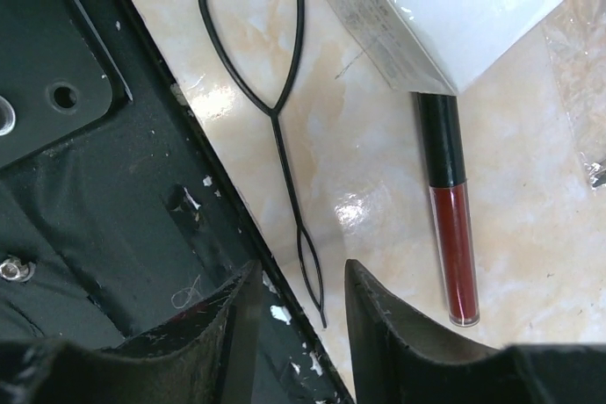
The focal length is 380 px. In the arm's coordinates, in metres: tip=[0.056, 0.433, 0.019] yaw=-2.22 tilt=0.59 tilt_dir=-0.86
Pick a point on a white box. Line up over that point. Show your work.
White box: at (433, 41)
Where the gripper would land: (301, 259)
Error right in the picture ≈ 0.025 m
Error up in the picture ≈ 0.075 m
Picture right, in the arm's axes = (cos(yaw), sin(yaw)) = (cos(-2.22), sin(-2.22)) = (-0.605, -0.797)
Picture up, in the arm's axes = (-sin(yaw), cos(yaw)) = (0.797, -0.605)
Move = error right × picture right + error up × picture up = 0.025 × (-0.605, -0.797) + 0.075 × (0.797, -0.605) = (0.045, -0.065) m
New position = tip + move = (0.056, 0.433) + (0.045, -0.065) = (0.101, 0.368) m
Length of the move = √(0.045² + (-0.065)²) = 0.079 m
Lined up to begin with (within 0.02 m)? 0.079 ≥ 0.02, so no
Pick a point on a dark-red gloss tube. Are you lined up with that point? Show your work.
Dark-red gloss tube: at (436, 105)
Where the gripper would land: (301, 259)
Error right in the picture ≈ 0.044 m
Error up in the picture ≈ 0.061 m
Picture right, in the arm's axes = (cos(yaw), sin(yaw)) = (cos(-2.22), sin(-2.22)) = (-0.605, -0.797)
Picture up, in the arm's axes = (-sin(yaw), cos(yaw)) = (0.797, -0.605)
Move = error right × picture right + error up × picture up = 0.044 × (-0.605, -0.797) + 0.061 × (0.797, -0.605) = (0.022, -0.072) m
New position = tip + move = (0.056, 0.433) + (0.022, -0.072) = (0.078, 0.361) m
Length of the move = √(0.022² + (-0.072)²) = 0.075 m
Lined up (within 0.02 m)? 0.075 ≥ 0.02, so no
